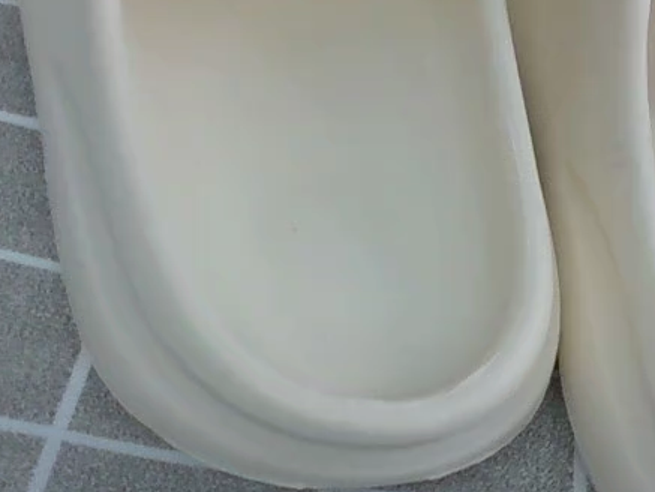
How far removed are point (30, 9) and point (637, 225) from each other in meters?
0.137

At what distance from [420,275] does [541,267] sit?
0.075 ft

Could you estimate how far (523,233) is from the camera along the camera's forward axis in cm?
25.1

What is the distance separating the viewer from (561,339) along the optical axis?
10.23 inches

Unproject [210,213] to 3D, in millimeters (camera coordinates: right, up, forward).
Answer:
(-22, 6, 257)

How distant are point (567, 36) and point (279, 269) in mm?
87

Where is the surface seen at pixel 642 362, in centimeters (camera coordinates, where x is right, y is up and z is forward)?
(5.6, -2.1, 23.9)

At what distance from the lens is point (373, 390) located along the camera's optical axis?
23.2cm

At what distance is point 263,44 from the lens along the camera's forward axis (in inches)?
11.80

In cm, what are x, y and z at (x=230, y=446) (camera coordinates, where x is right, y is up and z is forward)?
(-1.6, -3.4, 23.1)

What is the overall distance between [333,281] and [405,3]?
0.084 m

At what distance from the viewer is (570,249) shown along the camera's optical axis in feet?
0.870

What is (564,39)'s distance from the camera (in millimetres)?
291

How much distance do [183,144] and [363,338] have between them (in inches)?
2.22

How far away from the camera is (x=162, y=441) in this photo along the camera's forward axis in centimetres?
24.4

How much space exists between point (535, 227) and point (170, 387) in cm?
7.4

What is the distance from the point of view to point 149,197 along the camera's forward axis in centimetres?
23.4

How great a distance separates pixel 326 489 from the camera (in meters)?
0.242
